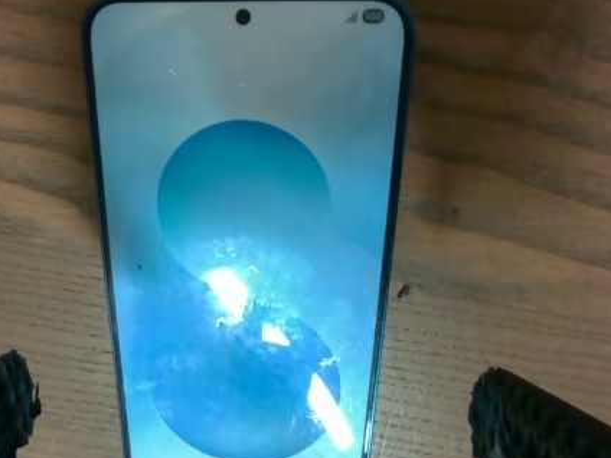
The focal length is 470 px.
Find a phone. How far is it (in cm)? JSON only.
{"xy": [250, 84], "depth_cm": 10.6}
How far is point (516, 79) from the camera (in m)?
0.111
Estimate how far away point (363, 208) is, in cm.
11.4
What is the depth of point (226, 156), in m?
0.112
